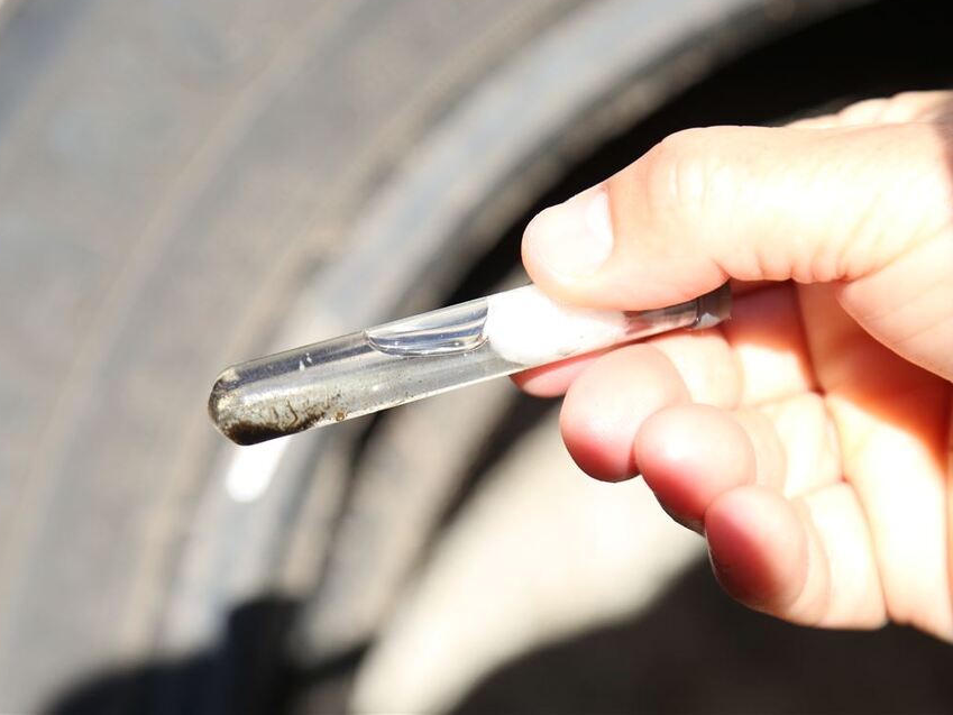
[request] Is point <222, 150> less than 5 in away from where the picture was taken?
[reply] no
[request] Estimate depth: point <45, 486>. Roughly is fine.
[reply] Somewhere near 32 cm.
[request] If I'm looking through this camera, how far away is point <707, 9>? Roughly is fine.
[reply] Point <707, 9> sits about 32 cm away.
